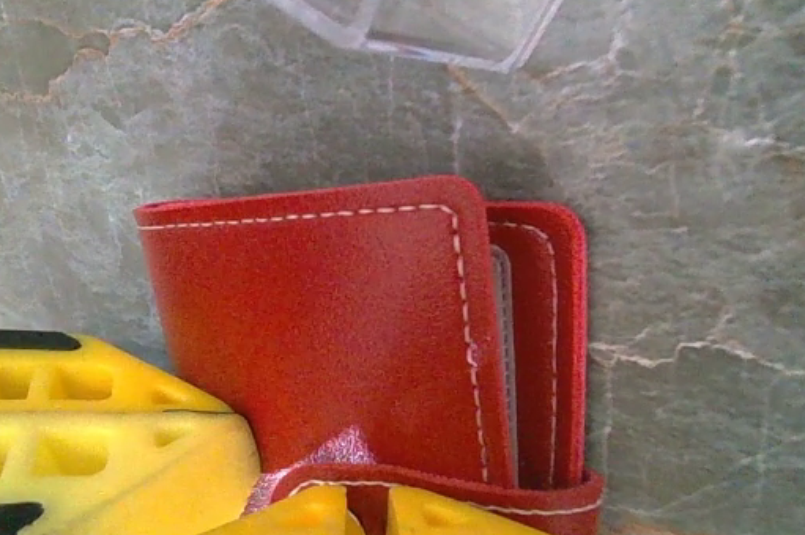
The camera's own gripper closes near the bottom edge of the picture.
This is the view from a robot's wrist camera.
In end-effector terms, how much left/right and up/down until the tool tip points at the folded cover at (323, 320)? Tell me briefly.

Adjust 8 mm left and 28 mm up.

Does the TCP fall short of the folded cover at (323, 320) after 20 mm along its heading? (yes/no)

no

